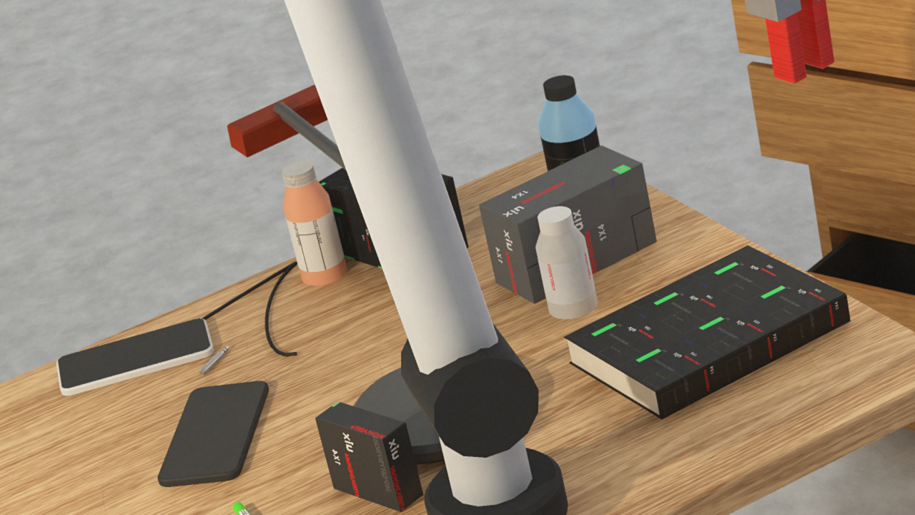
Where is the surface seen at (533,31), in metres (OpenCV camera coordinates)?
(0.147, -0.436, 4.893)

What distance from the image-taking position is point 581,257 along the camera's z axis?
222.2cm

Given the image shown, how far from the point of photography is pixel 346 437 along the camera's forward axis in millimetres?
2022

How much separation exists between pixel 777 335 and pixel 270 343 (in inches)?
18.94

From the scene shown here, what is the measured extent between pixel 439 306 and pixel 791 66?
0.32 meters

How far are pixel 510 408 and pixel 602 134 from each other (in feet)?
8.40

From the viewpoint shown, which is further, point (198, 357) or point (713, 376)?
point (198, 357)

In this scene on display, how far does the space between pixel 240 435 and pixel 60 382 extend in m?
0.24

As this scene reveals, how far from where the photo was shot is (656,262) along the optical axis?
2.30 meters

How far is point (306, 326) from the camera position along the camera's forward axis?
91.69 inches

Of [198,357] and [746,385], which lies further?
[198,357]

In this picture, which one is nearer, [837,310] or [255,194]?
[837,310]

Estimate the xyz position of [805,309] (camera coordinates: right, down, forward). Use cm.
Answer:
(29.2, 4.3, 212.2)

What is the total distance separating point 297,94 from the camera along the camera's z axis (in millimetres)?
2160

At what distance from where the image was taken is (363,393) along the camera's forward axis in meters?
2.16

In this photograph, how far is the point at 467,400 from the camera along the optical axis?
187.9 cm

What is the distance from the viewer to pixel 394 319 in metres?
2.31
